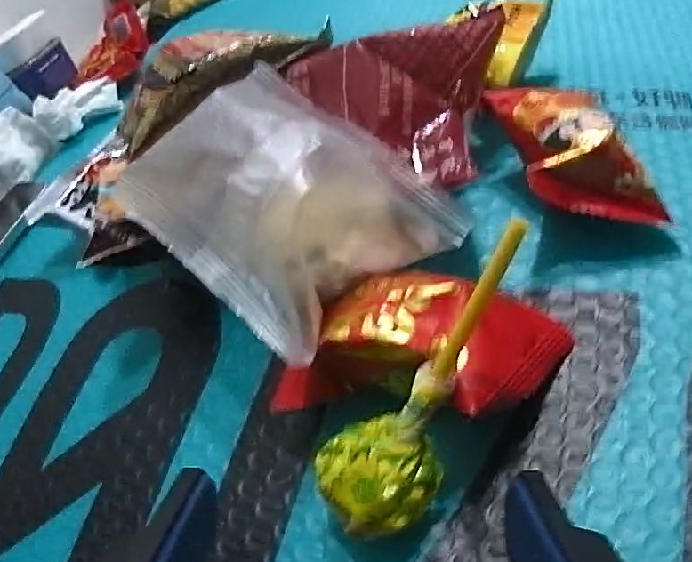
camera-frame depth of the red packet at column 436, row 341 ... 12.1 cm
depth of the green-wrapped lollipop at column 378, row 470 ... 11.0 cm
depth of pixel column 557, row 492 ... 11.6 cm
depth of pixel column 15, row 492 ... 16.3 cm
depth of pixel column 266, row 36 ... 19.7 cm
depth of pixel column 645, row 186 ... 14.8 cm
